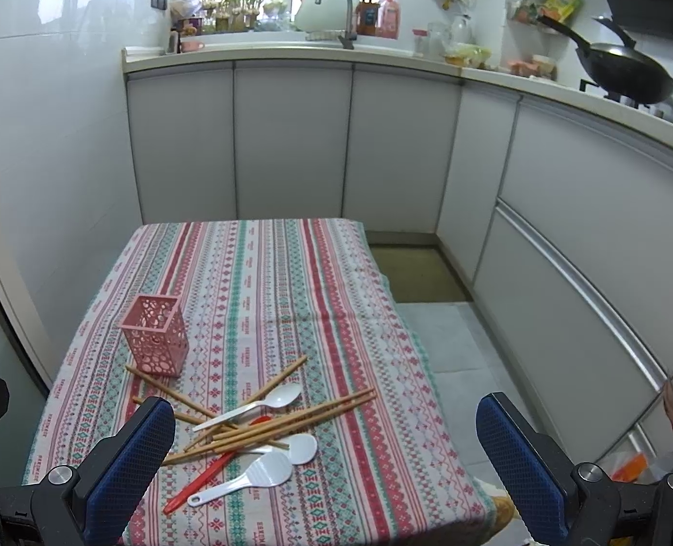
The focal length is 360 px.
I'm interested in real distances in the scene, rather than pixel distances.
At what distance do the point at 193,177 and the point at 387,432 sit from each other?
3.624 ft

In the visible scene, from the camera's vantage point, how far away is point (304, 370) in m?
0.516

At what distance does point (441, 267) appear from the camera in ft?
4.508

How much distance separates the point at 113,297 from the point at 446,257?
1197 mm

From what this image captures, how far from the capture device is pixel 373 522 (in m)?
0.331

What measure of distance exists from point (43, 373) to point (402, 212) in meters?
1.270

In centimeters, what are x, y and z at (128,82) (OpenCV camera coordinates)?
(-70.1, -66.2, 95.8)

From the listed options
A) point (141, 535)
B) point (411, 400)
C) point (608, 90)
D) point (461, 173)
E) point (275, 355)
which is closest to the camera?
point (141, 535)

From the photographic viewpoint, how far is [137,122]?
1.046 m

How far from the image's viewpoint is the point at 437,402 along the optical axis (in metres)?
0.494

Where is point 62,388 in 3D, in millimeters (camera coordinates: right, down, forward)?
(-415, 170, 412)

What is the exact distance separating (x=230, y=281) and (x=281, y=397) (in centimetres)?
30.6

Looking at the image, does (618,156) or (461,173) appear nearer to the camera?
(618,156)

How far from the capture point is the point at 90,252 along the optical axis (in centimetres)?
87.1

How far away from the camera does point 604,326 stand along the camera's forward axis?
0.565 m

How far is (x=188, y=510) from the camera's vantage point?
314 millimetres

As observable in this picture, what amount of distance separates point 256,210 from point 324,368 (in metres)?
0.909

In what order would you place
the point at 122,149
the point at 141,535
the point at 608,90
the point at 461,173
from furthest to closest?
the point at 461,173, the point at 122,149, the point at 608,90, the point at 141,535

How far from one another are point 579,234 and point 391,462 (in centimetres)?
60.4

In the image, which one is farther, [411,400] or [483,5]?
[483,5]

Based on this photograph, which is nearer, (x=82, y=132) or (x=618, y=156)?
(x=618, y=156)

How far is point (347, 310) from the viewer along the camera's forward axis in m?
0.641

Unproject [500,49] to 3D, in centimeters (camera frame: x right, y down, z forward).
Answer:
(71.1, -97.7, 122.7)
